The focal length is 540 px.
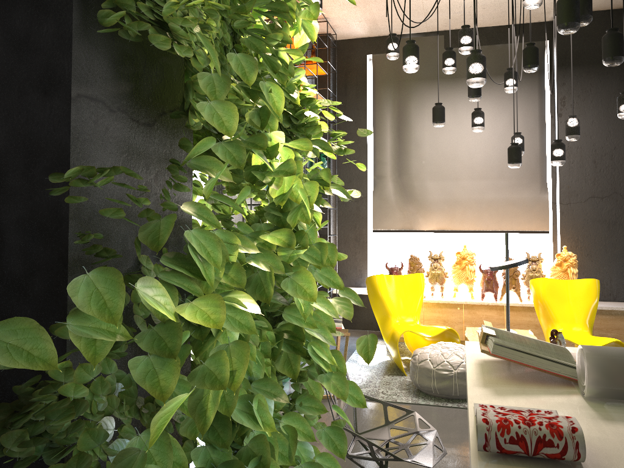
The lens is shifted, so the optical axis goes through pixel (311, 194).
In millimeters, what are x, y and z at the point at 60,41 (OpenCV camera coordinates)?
(-479, -291, 1025)

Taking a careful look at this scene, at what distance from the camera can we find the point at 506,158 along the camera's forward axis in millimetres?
6780

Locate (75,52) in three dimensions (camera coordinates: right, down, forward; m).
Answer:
(-0.45, -0.27, 1.02)

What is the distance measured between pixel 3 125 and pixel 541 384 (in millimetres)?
2127

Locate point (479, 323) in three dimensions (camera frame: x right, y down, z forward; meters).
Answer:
(1.93, 1.48, 6.20)

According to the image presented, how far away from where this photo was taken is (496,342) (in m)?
2.23

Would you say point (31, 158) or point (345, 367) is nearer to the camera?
point (31, 158)

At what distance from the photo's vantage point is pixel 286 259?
1.15m

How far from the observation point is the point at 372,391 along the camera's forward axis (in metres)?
4.61

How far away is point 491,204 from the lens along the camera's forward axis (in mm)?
6796

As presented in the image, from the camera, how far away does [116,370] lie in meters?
1.05

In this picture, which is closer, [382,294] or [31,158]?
[31,158]

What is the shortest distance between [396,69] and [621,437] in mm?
6024

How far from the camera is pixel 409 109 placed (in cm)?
710

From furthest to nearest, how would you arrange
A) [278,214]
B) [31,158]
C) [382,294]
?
[382,294], [278,214], [31,158]

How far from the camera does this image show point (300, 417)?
110 centimetres

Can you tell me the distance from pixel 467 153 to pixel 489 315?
81.0 inches

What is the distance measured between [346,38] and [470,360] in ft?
18.5

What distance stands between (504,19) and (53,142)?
666 cm

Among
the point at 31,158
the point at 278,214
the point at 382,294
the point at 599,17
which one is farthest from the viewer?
the point at 599,17

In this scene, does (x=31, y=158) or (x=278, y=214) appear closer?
(x=31, y=158)

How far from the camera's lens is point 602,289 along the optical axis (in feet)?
20.5

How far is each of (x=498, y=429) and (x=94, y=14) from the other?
1.46m
